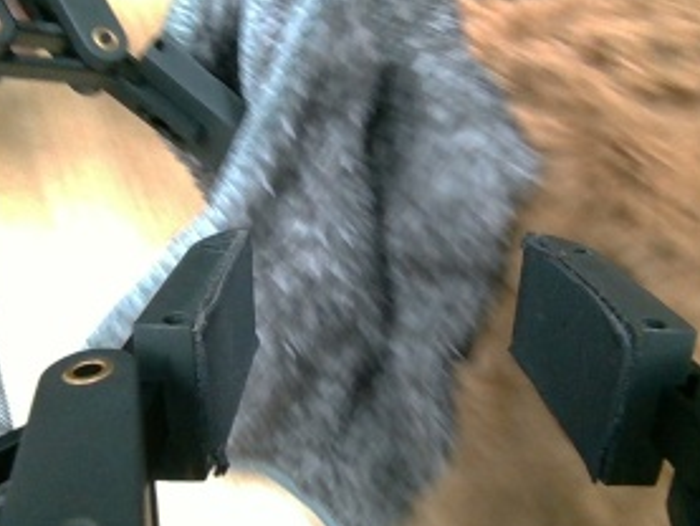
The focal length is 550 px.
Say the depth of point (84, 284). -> Roughly 8.0 in from the viewpoint.
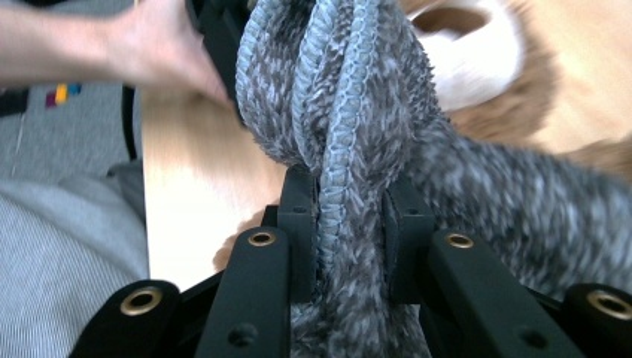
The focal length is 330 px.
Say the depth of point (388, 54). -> Roughly 3.2 in from the viewpoint.
